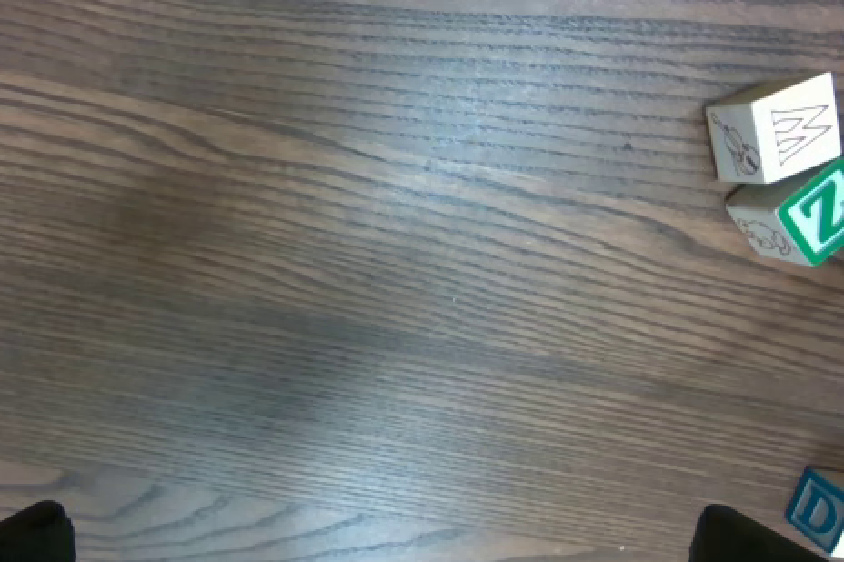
Query: The whitish marked block at <773, 124> to the right of fingertips? Yes or no?
Result: yes
Query: Should the gripper translate right or left in the image frame to decrease separation from the blue block at <821, 506>?
Result: right
Query: Which direction in the image, down or up, should the whitish marked block at <773, 124> be moved toward the blue block at <821, 506>?
Result: down
